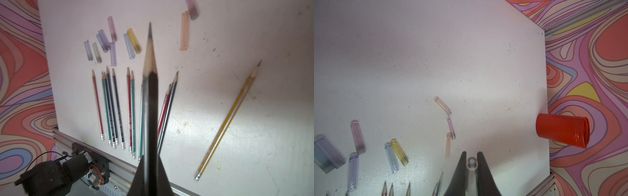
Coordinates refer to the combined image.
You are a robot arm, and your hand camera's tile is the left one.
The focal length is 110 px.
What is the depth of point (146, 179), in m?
0.063
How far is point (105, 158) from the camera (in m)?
0.312
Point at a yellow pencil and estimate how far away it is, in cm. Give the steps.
Location: (227, 121)
Opposite edges: (195, 180), (260, 61)
Apparent size = sqrt((260 - 195)^2 + (180 - 61)^2) = 136 px
True size: about 18.8 cm
Distance = focal length * true size / apparent size = 110 * 18.8 / 136 = 15.2 cm
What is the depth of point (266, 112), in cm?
13.3
